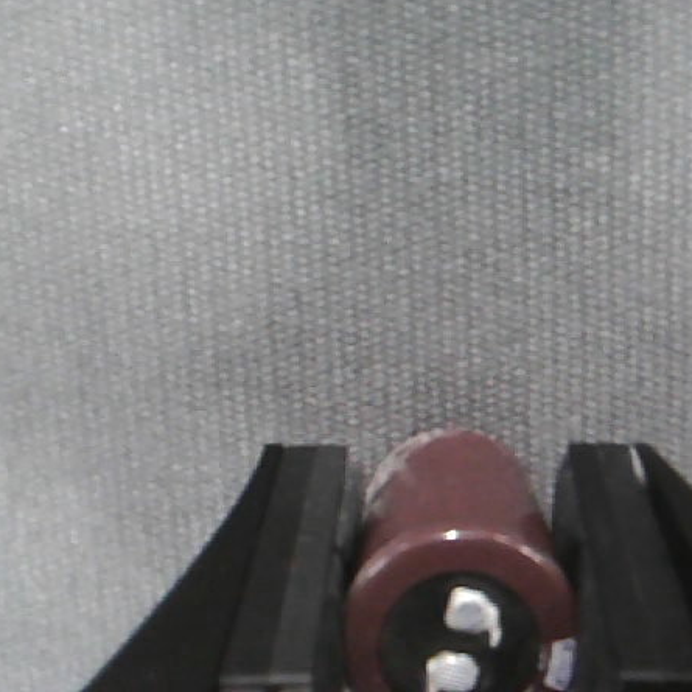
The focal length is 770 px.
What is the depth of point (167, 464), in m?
0.145
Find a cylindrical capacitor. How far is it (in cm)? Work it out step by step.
Position in the image: (461, 599)
Edges: (359, 560), (554, 560)
Span in pixels = 554 - 359 = 195 px
Physical span ~ 2.4 cm
Distance = focal length * physical span / span in pixels = 770 * 2.4 / 195 = 9.5 cm
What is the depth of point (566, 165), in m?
0.134
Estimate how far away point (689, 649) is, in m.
0.076
